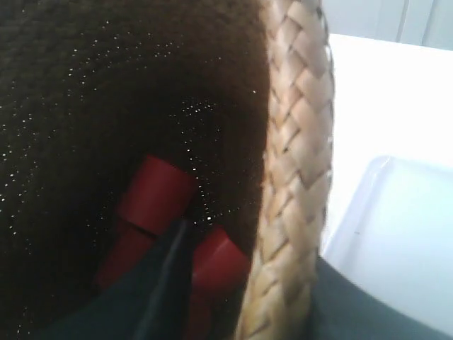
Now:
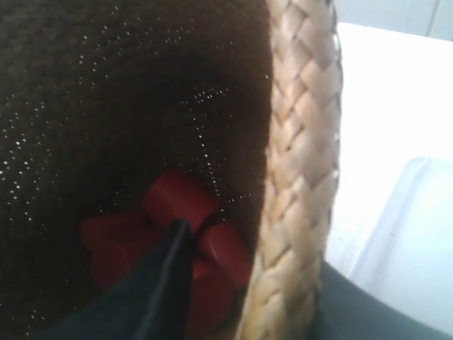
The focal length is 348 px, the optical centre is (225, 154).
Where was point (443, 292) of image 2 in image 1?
[407, 286]
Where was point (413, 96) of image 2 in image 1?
[374, 99]
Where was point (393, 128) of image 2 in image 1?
[356, 130]
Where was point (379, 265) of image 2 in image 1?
[345, 262]
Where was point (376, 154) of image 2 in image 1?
[340, 155]
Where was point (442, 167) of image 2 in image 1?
[403, 165]
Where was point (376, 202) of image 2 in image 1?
[342, 201]
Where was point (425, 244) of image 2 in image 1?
[388, 239]
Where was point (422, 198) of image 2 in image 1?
[385, 195]
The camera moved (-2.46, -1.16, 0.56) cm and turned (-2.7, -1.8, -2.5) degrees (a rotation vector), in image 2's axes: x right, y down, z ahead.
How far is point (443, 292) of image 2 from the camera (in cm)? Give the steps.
In image 1: (407, 286)
Lens distortion: small
Without the rotation = (407, 286) rotated by (2.7, 1.8, 2.5) degrees = (412, 278)
Shift in x = 412 - 443 = -31 px
Pixels from centre = 412 - 225 = 187 px
Depth = (focal length * move right - pixels from centre * move ahead) / shift = (348 * (-2.46) - 187 * 0.56) / (-31) = (-856.08 - 104.72) / (-31) = -960.8 / (-31) = 31.0 cm
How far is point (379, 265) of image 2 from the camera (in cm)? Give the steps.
In image 1: (345, 262)
Lens distortion: small
Without the rotation = (345, 262) rotated by (2.7, 1.8, 2.5) degrees = (351, 251)
Shift in x = 351 - 379 = -28 px
Pixels from centre = 351 - 225 = 126 px
Depth = (focal length * move right - pixels from centre * move ahead) / shift = (348 * (-2.46) - 126 * 0.56) / (-28) = (-856.08 - 70.56) / (-28) = -926.64 / (-28) = 33.1 cm
